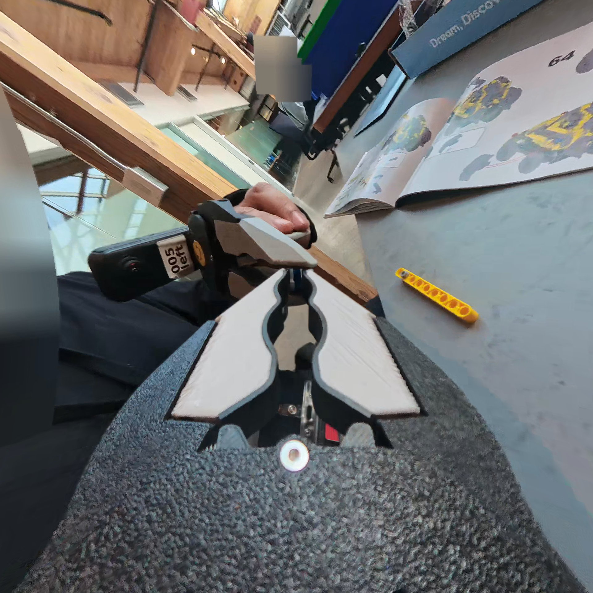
how far away is point <584, 46> from the camera in this shot
Report lengths in meters.

0.163 metres

how far away is point <208, 353> from the camera in this shot
Report lengths in meters.

0.080 metres

how far away is point <212, 156> from the camera in this shot
Report lengths in meters.

4.272 metres

how far away is point <292, 499> from the camera in this shot
Report lengths in meters.

0.045 metres

how far away is point <271, 236> from the camera in this shot
Report lengths in meters.

0.154 metres

how far away is point <460, 427> from the camera in this shot
Report lengths in meters.

0.061 metres

Can you tell how far point <3, 517> is from the camera, in meters?

0.175 metres

how far away is point <3, 517> from point <292, 499>
Report lengths in meters.

0.270 metres

